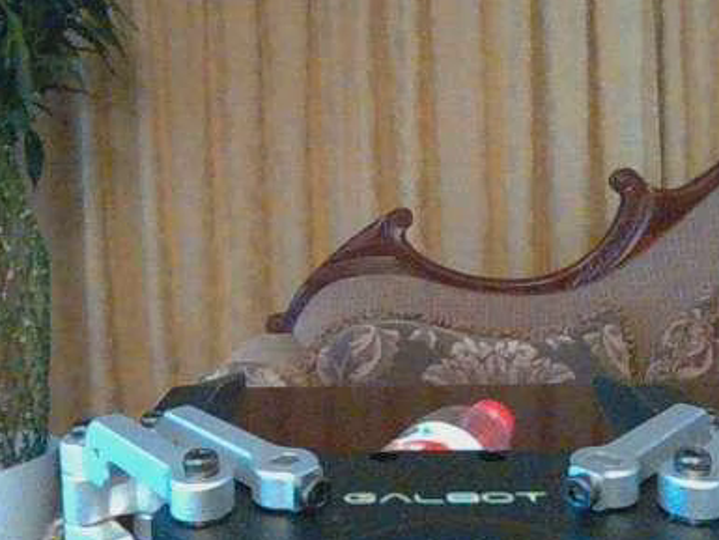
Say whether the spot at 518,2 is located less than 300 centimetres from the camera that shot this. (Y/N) Y.
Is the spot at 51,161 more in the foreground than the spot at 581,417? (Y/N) N.
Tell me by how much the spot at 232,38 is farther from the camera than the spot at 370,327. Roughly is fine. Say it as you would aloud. Seventy-three centimetres.
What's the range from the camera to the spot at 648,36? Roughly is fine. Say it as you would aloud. Two hundred seventeen centimetres.
